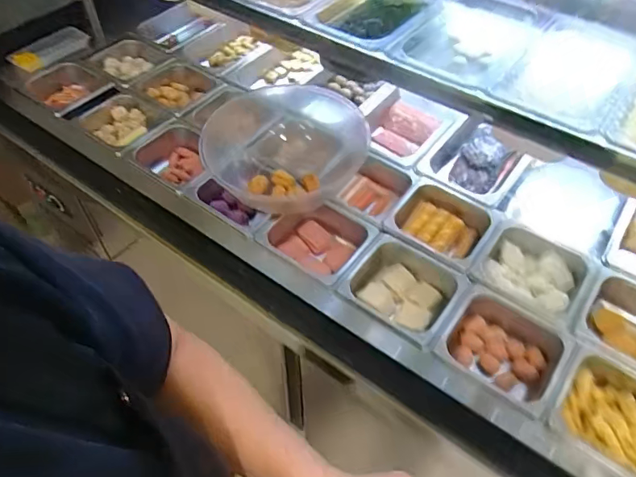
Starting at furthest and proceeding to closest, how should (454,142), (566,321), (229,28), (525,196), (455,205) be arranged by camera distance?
(229,28), (525,196), (454,142), (455,205), (566,321)

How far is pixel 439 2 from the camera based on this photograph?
94.9cm

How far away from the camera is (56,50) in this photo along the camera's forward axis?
1.20 m

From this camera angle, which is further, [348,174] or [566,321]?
[348,174]

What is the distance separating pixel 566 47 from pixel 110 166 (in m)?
0.93

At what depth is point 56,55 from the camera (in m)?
1.20

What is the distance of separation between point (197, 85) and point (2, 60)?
17.86 inches

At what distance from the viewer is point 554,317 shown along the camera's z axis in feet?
2.58

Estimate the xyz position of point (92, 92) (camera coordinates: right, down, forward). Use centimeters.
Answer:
(-54.0, -35.0, 116.3)

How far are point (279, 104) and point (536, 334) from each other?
2.338 feet

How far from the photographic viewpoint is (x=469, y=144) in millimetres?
1082

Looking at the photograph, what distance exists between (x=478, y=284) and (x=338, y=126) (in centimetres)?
46.3

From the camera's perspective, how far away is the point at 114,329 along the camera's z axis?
0.982 ft

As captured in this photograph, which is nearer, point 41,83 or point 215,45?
point 41,83

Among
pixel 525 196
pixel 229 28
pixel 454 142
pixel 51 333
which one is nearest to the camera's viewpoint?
pixel 51 333

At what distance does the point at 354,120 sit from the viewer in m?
1.05

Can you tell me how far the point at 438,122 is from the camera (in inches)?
44.47

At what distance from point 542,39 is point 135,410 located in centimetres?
99.9

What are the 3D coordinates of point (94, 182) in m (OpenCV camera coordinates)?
(-0.441, -0.111, 0.962)

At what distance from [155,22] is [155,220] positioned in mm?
803

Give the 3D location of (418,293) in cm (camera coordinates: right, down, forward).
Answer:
(17.8, 9.7, 86.0)

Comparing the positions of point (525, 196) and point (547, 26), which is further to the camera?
point (525, 196)

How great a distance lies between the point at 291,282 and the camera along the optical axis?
808mm
